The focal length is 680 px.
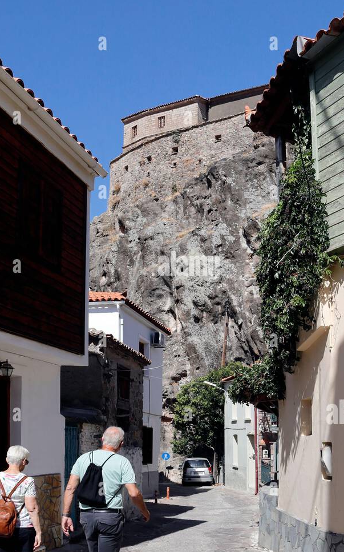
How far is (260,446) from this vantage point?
34.4 meters

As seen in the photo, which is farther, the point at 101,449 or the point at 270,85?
the point at 270,85

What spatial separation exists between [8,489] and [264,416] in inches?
1150

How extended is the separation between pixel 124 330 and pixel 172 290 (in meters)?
24.7

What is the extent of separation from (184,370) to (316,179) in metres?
40.3

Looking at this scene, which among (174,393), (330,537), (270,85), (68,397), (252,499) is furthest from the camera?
(174,393)

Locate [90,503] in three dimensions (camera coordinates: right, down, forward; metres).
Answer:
(-0.74, 2.08, 6.18)

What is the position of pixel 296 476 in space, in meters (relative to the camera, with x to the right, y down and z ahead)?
(1.86, 3.00, 10.02)

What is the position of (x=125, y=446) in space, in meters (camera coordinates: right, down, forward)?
(-1.27, 4.65, 18.35)

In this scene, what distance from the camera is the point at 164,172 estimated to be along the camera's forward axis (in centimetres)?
5775

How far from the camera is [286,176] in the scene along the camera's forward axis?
9.54 m

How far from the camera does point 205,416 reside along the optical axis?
44.0 m

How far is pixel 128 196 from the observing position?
59910mm

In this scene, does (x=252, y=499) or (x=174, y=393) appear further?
(x=174, y=393)

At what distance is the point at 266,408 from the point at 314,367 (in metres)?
8.57

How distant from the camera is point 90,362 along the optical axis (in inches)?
641

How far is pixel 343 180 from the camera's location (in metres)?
8.50

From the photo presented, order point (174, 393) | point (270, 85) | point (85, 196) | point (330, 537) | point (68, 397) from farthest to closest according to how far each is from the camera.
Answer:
point (174, 393) → point (68, 397) → point (85, 196) → point (270, 85) → point (330, 537)

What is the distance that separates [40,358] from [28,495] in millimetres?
5088

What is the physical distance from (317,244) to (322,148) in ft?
4.52

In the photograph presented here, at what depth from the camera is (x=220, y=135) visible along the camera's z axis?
55670 mm

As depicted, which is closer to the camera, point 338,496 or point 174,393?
point 338,496

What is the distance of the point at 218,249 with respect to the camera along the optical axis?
49.0 meters
